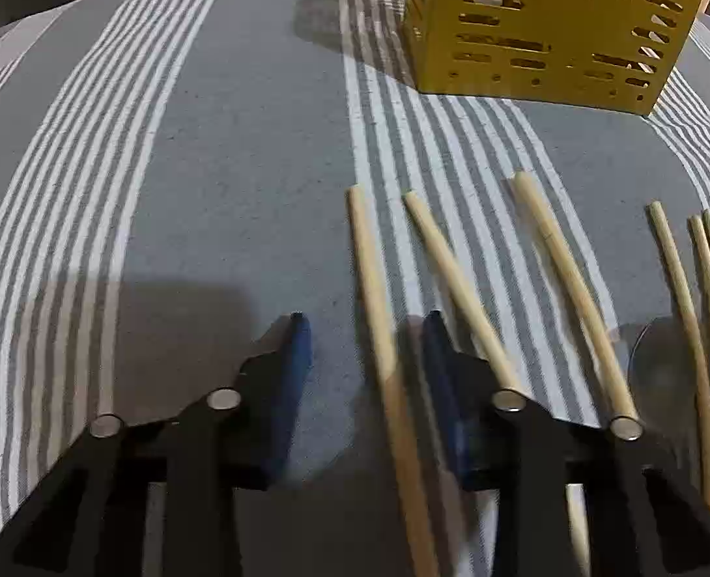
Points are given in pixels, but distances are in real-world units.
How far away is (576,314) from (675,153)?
136mm

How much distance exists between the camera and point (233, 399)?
80 mm

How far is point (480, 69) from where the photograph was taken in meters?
0.166

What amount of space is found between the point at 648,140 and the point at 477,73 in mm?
107

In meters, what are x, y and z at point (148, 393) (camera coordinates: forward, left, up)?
(0.114, 0.065, -0.035)

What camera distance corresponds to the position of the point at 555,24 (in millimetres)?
139

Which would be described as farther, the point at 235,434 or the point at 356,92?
the point at 356,92

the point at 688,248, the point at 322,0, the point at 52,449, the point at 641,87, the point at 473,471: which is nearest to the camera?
the point at 473,471

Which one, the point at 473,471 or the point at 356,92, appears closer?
the point at 473,471

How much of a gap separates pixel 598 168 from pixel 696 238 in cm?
6.2

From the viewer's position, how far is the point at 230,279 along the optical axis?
0.434 ft

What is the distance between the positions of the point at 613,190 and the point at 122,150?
0.228 m

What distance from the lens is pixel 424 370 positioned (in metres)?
0.121

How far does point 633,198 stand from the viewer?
14.9 centimetres

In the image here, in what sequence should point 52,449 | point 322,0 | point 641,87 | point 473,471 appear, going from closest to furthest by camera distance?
1. point 473,471
2. point 52,449
3. point 641,87
4. point 322,0

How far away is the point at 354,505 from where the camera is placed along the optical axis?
0.103m

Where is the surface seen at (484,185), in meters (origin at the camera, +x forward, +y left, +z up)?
(0.152, -0.052, 0.040)

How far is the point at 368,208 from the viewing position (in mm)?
146

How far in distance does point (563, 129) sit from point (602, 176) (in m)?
0.032

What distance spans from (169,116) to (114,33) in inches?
5.31

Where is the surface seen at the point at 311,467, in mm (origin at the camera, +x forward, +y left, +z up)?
(108, 13, -52)

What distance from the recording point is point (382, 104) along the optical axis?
17.2 cm

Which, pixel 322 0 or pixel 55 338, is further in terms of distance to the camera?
pixel 322 0
